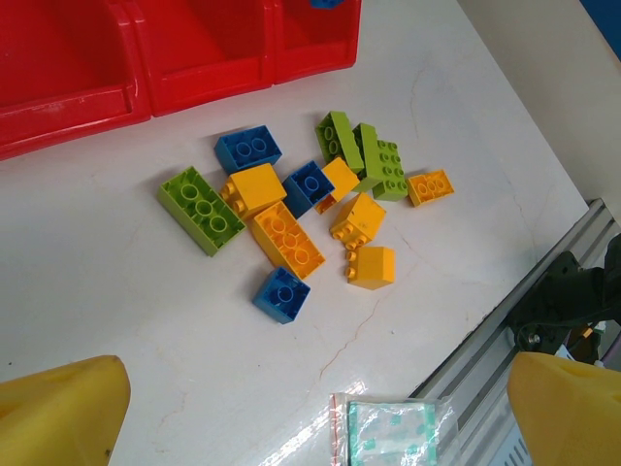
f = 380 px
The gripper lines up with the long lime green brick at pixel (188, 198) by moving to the left.
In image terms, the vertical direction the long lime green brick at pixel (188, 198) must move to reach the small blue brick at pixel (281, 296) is down.
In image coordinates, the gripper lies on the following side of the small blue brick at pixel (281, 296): right.
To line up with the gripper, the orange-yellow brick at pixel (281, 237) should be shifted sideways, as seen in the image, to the right.
